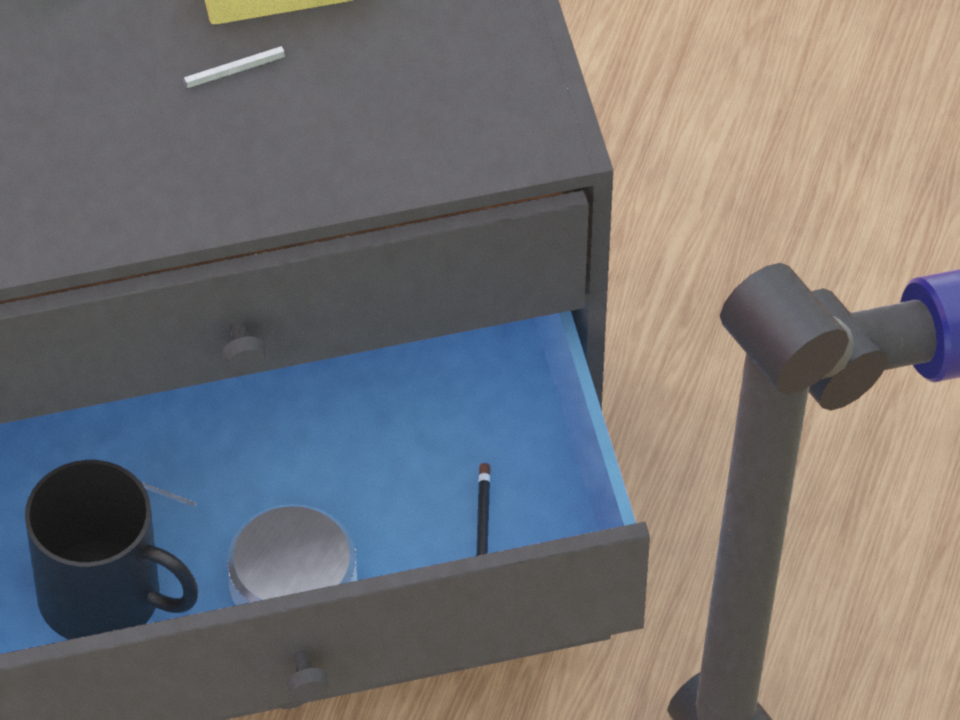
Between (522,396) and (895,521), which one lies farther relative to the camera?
(895,521)

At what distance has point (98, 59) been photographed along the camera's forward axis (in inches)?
114.05

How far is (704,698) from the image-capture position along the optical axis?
3.088 meters

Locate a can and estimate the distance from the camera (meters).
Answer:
(289,554), 2.955 meters

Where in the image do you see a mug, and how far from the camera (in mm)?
(98, 551), 2992 mm

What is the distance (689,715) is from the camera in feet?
10.239

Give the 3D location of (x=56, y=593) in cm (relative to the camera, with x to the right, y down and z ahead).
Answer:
(-27.5, 15.2, 291.4)

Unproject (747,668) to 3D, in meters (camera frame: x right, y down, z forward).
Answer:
(0.181, 0.209, 3.040)

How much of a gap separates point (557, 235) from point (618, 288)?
593 mm

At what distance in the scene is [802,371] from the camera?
8.974 feet

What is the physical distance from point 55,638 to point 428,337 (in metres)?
0.318

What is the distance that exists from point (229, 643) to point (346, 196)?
29.4 cm

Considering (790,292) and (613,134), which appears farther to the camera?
(613,134)

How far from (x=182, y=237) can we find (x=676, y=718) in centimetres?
55.9

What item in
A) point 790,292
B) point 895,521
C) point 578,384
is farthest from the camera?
point 895,521

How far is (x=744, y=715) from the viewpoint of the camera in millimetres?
3094

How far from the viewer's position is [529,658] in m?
3.278

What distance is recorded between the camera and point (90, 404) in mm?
2902

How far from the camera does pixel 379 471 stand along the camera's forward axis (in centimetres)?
303.4
